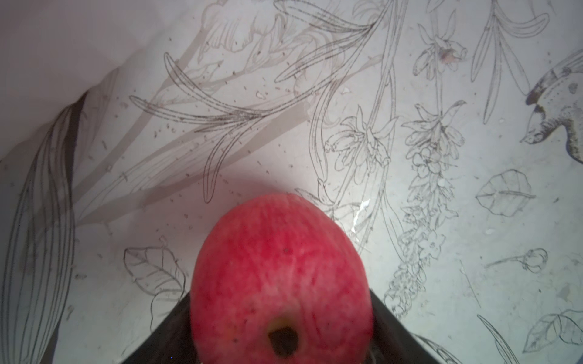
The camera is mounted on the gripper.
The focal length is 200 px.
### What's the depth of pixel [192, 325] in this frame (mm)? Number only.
67

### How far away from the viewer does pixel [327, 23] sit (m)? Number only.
0.127

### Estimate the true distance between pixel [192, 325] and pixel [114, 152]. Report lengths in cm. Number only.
10.5

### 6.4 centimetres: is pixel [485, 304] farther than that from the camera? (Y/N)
Y

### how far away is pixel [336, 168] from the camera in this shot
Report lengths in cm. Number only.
13.6

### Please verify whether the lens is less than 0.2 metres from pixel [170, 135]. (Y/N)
Y

